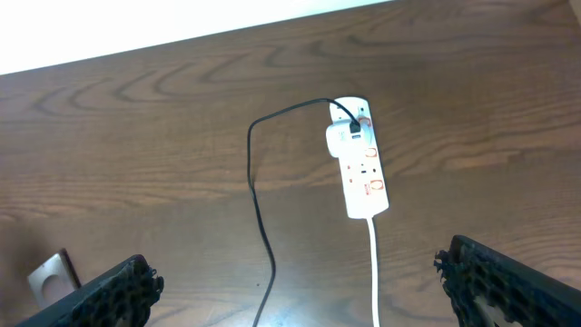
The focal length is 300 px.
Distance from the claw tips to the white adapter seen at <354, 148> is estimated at 39 centimetres.
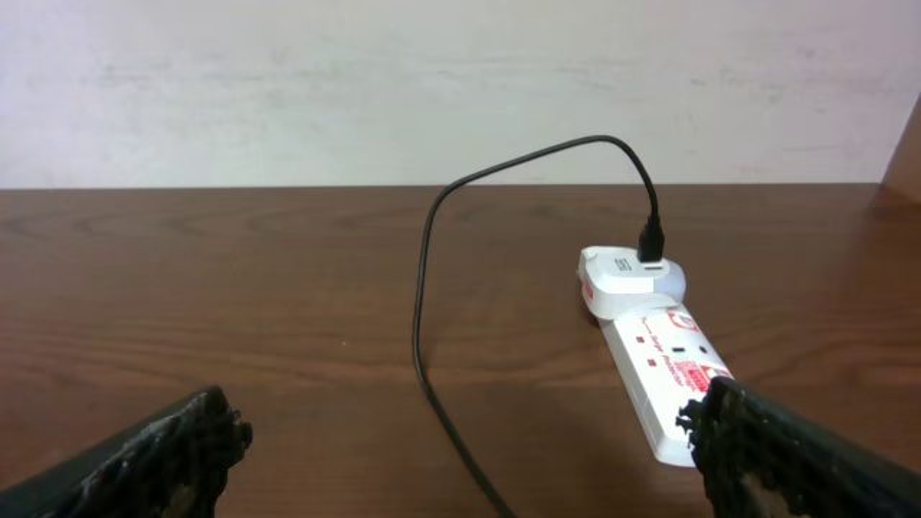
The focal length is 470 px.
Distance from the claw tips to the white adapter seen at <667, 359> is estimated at 25 centimetres.
